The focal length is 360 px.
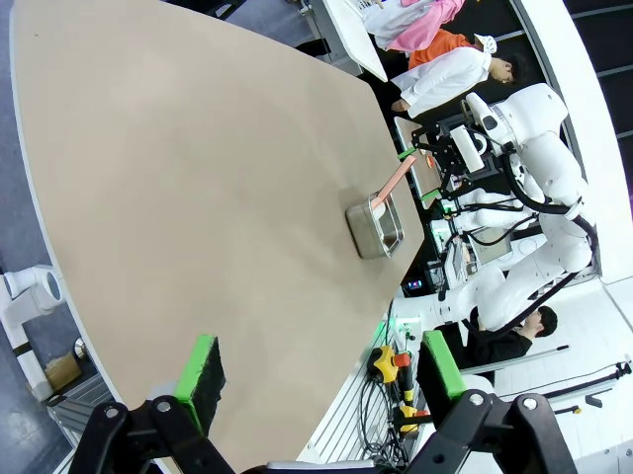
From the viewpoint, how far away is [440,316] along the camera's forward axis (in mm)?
1117

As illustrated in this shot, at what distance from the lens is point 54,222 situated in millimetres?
220

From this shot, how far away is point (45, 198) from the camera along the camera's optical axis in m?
0.216

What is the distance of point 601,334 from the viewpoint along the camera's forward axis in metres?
2.665

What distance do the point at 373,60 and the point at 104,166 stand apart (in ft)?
4.960

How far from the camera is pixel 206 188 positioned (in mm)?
378

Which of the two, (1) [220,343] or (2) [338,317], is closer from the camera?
(1) [220,343]

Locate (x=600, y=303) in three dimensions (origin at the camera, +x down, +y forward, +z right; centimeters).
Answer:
(68.9, 309.2, 320.1)

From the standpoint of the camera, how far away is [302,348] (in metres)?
0.453

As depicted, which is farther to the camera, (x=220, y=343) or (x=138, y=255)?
(x=220, y=343)

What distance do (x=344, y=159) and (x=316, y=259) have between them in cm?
30.8

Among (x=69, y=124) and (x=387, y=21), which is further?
(x=387, y=21)

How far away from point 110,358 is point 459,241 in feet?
8.509

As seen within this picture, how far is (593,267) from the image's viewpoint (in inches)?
140.68

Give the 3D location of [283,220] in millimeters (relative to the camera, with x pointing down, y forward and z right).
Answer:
(-30, 495, -45)

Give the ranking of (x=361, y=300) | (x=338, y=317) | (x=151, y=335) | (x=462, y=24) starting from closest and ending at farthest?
(x=151, y=335), (x=338, y=317), (x=361, y=300), (x=462, y=24)

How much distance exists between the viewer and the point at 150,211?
30.5cm

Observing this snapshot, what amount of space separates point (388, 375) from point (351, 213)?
19.55 inches

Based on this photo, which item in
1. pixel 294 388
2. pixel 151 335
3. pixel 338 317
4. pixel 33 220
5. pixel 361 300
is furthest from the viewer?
pixel 33 220

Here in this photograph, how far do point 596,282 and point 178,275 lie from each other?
15.851ft

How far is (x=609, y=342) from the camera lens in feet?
8.227

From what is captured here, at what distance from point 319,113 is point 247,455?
0.634 meters

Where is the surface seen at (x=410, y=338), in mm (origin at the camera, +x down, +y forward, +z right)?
(328, 1169, 325)
